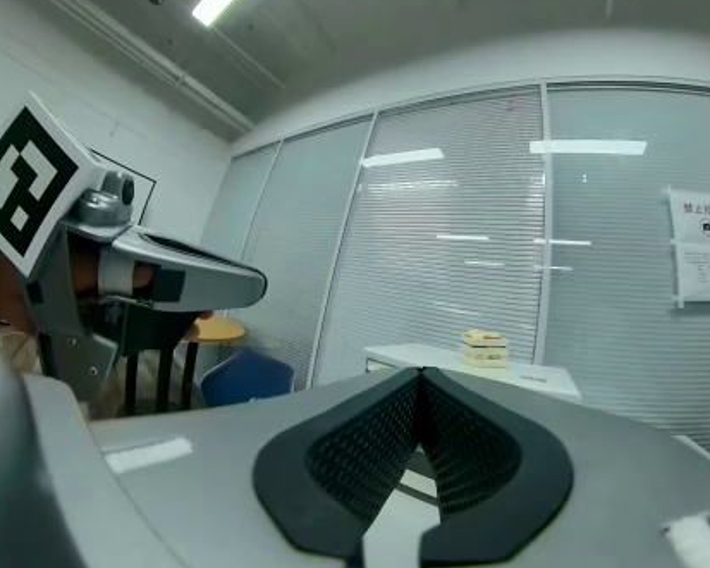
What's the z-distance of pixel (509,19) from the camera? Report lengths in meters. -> 0.996 meters.
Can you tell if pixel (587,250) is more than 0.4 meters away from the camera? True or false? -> True.
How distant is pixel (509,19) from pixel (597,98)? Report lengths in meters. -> 0.995 meters.
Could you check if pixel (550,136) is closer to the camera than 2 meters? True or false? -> True.
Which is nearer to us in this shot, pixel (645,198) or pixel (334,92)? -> Pixel (645,198).
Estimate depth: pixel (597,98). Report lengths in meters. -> 0.677 meters.
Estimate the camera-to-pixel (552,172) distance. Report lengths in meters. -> 0.814 meters.
